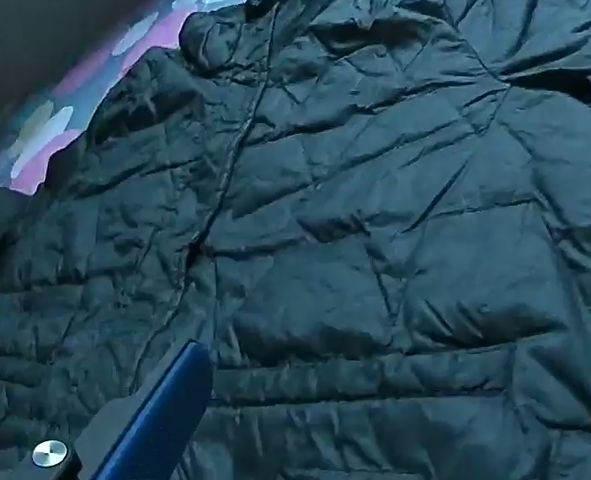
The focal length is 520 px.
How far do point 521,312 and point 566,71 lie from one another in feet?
0.380

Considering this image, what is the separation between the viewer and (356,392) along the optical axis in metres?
0.173

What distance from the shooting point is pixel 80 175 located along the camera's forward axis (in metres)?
0.424

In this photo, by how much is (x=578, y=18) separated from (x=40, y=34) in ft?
3.289

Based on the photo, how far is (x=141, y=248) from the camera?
0.302 m

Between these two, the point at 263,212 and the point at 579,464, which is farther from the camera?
the point at 263,212

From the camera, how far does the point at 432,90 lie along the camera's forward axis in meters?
0.250

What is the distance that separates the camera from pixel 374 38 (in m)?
0.306

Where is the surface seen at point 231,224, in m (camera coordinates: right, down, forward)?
(-0.034, -0.008, 0.274)

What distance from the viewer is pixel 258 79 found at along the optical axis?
363 mm

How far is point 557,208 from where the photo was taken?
17.3 centimetres

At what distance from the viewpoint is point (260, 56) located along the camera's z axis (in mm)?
378

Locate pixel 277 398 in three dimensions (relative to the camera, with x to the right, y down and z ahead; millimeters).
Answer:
(-9, 59, 188)

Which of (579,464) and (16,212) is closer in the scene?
(579,464)

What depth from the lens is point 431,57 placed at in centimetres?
26.2

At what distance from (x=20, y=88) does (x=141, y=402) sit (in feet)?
3.545

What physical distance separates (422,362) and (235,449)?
7.7cm

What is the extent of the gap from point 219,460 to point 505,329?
116 millimetres

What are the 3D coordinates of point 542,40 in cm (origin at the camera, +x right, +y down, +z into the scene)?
(12.0, -10.0, 22.3)

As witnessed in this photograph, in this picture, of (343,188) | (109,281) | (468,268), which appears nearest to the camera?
(468,268)

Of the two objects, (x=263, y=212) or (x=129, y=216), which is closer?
(x=263, y=212)

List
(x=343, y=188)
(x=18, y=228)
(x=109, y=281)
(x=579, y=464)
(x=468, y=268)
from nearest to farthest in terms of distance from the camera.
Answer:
(x=579, y=464), (x=468, y=268), (x=343, y=188), (x=109, y=281), (x=18, y=228)

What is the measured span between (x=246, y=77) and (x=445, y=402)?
0.958 ft
